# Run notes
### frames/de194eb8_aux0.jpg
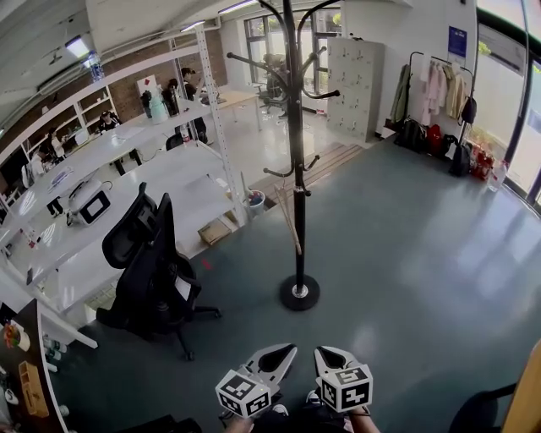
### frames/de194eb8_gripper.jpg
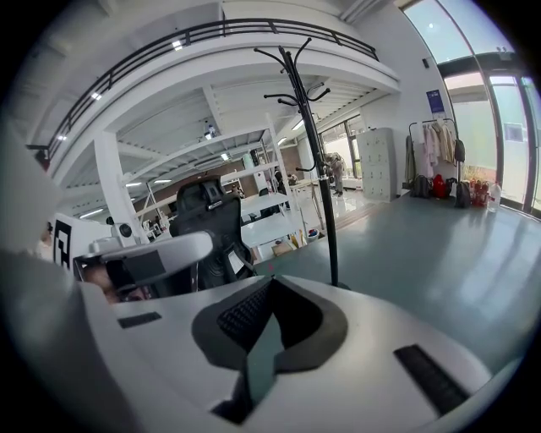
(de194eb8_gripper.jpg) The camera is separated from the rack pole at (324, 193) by 0.62 m.
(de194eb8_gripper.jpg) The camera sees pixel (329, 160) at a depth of 3.86 m.
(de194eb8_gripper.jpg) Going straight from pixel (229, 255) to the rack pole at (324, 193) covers 0.70 m.
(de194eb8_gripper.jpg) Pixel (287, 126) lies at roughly 3.84 m from the camera.
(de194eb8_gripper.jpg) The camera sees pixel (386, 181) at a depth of 2.46 m.
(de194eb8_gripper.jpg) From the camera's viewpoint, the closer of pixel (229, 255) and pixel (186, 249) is pixel (186, 249).
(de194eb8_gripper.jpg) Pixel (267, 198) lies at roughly 1.67 m from the camera.
